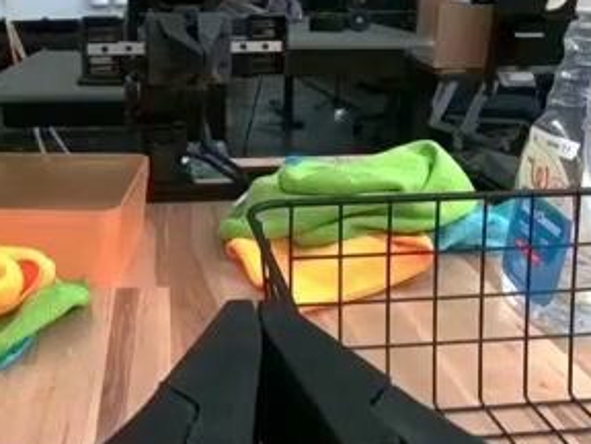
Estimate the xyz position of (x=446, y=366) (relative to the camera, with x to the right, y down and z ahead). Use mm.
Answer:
(97, 95, 459)

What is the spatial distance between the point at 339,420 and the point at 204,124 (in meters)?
0.722

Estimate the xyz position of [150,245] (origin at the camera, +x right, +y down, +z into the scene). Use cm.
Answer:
(-14.1, 2.3, 63.1)

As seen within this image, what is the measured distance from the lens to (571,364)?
461 mm

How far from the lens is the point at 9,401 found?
1.271 feet

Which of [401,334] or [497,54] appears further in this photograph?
[497,54]

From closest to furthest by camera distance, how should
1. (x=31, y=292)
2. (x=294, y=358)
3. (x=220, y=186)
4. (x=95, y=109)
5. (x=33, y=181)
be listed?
1. (x=294, y=358)
2. (x=31, y=292)
3. (x=33, y=181)
4. (x=220, y=186)
5. (x=95, y=109)

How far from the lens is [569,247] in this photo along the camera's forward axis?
476 mm

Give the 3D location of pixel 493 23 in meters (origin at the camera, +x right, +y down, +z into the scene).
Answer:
(0.693, -0.709, 2.494)

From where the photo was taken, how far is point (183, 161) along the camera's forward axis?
0.763 m

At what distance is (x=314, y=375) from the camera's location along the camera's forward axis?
7.9cm

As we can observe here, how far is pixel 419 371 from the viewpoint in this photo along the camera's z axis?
0.452 m

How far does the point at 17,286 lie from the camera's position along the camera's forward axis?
435 mm

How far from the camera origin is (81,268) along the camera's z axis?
1.743 ft

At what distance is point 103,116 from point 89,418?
794 mm

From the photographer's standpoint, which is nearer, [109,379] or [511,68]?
[109,379]

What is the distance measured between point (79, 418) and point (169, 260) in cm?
23.7

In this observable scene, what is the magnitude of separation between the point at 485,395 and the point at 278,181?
0.262 m

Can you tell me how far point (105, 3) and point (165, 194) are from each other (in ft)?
8.349

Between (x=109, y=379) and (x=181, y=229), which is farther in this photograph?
(x=181, y=229)

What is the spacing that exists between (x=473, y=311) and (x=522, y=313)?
3.4 centimetres

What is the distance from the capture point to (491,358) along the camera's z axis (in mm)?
470

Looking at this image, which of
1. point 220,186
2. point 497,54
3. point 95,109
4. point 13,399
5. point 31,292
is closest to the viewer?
point 13,399
